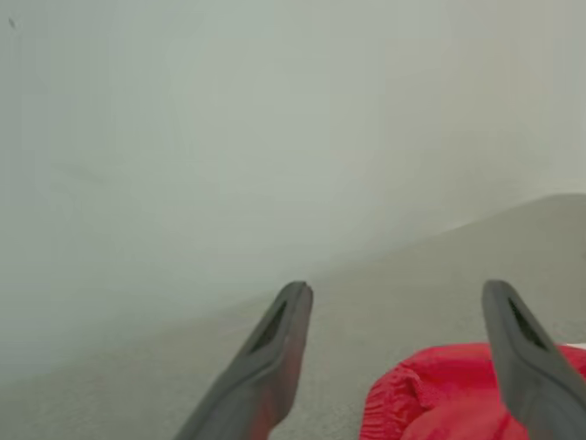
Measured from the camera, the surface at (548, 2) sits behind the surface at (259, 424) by 697 millimetres.
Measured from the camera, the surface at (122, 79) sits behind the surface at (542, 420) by 487 millimetres.
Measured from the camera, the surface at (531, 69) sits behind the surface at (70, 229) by 234 millimetres.
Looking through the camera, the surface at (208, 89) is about 591 millimetres away.
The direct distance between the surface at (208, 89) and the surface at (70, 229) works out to 239 millimetres.
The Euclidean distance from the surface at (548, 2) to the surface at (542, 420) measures 953 millimetres.
